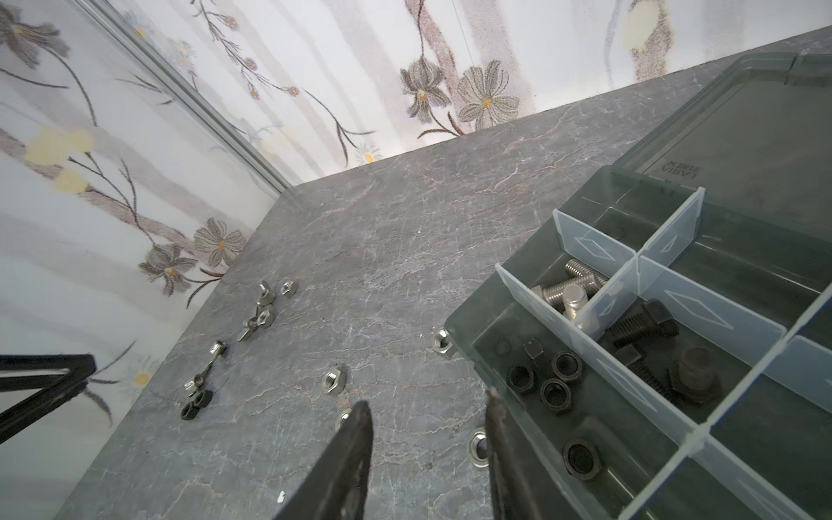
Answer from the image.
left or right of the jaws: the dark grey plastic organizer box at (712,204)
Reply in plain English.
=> right
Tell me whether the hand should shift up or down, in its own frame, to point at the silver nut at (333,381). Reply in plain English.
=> The gripper should go down.
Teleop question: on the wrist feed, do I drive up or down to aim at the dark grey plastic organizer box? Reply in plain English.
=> Camera frame says up.
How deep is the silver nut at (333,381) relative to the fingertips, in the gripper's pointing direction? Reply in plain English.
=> 170 millimetres ahead.
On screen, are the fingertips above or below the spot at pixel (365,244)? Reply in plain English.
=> In the photo, the fingertips are below the spot at pixel (365,244).
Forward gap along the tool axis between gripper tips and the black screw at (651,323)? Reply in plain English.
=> The black screw at (651,323): 93 millimetres.
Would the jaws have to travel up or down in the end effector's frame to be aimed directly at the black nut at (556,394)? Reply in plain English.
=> It's down.
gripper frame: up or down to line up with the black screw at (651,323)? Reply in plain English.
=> You'd move down.
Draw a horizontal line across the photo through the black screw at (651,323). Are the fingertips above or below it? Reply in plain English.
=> In the photo, the fingertips are below the black screw at (651,323).
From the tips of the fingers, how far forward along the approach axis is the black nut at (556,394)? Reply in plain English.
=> About 87 millimetres along the axis.
